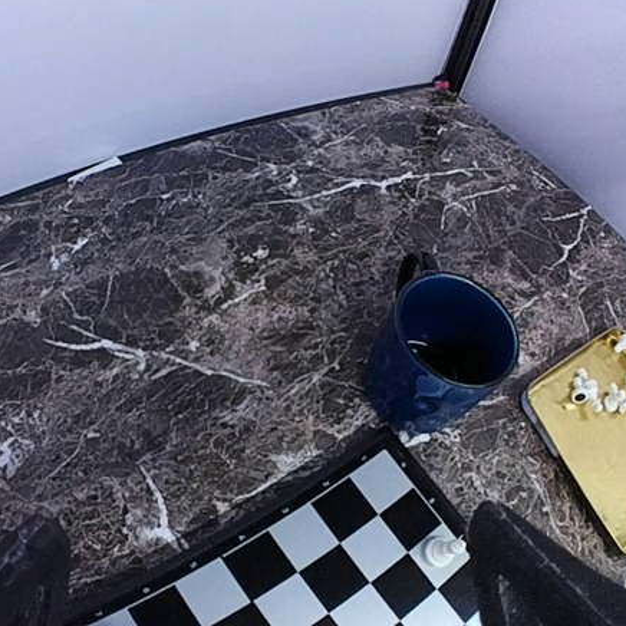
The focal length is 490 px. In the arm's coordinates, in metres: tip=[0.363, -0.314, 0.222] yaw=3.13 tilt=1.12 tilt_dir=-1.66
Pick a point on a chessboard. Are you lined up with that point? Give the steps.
Chessboard: pixel (333, 557)
Going straight down, the gripper lands at: (220, 597)
Offset right in the image ≈ 0.067 m
Offset up in the image ≈ 0.025 m
Image right, in the arm's axes = (cos(yaw), sin(yaw)) = (cos(3.13), sin(3.13)) = (-1.000, 0.012)
Image up, in the arm's axes = (-sin(yaw), cos(yaw)) = (-0.012, -1.000)
Move = offset right · image right + offset up · image up = 0.067 · (-1.000, 0.012) + 0.025 · (-0.012, -1.000) = (-0.067, -0.024) m
Goal = tip + move = (0.363, -0.314) + (-0.067, -0.024) = (0.296, -0.338) m
Length of the move = √((-0.067)² + (-0.024)²) = 0.071 m
Lined up (within 0.02 m)? 0.071 ≥ 0.02, so no
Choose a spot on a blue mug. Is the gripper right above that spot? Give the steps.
Blue mug: pixel (448, 342)
Going straight down, the gripper lands at: (220, 597)
Offset right in the image ≈ 0.167 m
Offset up in the image ≈ 0.176 m
Image right, in the arm's axes = (cos(yaw), sin(yaw)) = (cos(3.13), sin(3.13)) = (-1.000, 0.012)
Image up, in the arm's axes = (-sin(yaw), cos(yaw)) = (-0.012, -1.000)
Move = offset right · image right + offset up · image up = 0.167 · (-1.000, 0.012) + 0.176 · (-0.012, -1.000) = (-0.169, -0.174) m
Goal = tip + move = (0.363, -0.314) + (-0.169, -0.174) = (0.194, -0.488) m
Length of the move = √((-0.169)² + (-0.174)²) = 0.243 m
Lined up (within 0.02 m)? 0.243 ≥ 0.02, so no
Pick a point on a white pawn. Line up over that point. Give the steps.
White pawn: pixel (441, 550)
Going straight down, the gripper lands at: (220, 597)
Offset right in the image ≈ 0.135 m
Offset up in the image ≈ 0.023 m
Image right, in the arm's axes = (cos(yaw), sin(yaw)) = (cos(3.13), sin(3.13)) = (-1.000, 0.012)
Image up, in the arm's axes = (-sin(yaw), cos(yaw)) = (-0.012, -1.000)
Move = offset right · image right + offset up · image up = 0.135 · (-1.000, 0.012) + 0.023 · (-0.012, -1.000) = (-0.135, -0.021) m
Goal = tip + move = (0.363, -0.314) + (-0.135, -0.021) = (0.228, -0.335) m
Length of the move = √((-0.135)² + (-0.021)²) = 0.137 m
Lined up to begin with (within 0.02 m)? 0.137 ≥ 0.02, so no
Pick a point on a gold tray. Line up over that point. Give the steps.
Gold tray: pixel (610, 450)
Going straight down, the gripper lands at: (220, 597)
Offset right in the image ≈ 0.329 m
Offset up in the image ≈ 0.084 m
Image right, in the arm's axes = (cos(yaw), sin(yaw)) = (cos(3.13), sin(3.13)) = (-1.000, 0.012)
Image up, in the arm's axes = (-sin(yaw), cos(yaw)) = (-0.012, -1.000)
Move = offset right · image right + offset up · image up = 0.329 · (-1.000, 0.012) + 0.084 · (-0.012, -1.000) = (-0.330, -0.080) m
Goal = tip + move = (0.363, -0.314) + (-0.330, -0.080) = (0.033, -0.394) m
Length of the move = √((-0.330)² + (-0.080)²) = 0.340 m
Lined up to begin with (within 0.02 m)? 0.340 ≥ 0.02, so no
